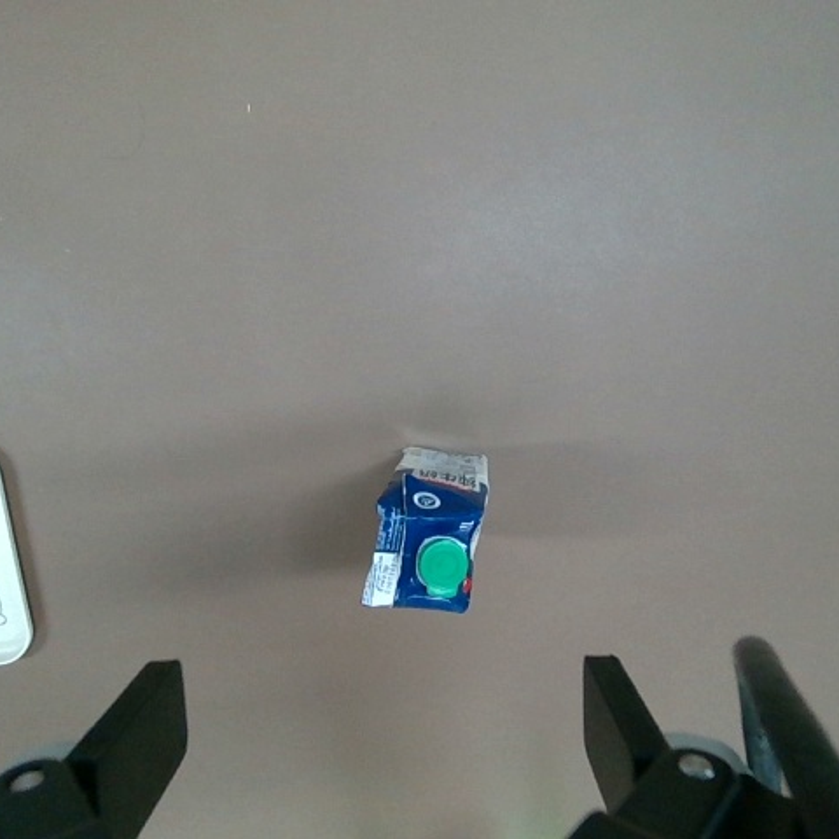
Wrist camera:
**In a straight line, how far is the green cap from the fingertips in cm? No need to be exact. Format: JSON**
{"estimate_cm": 26}

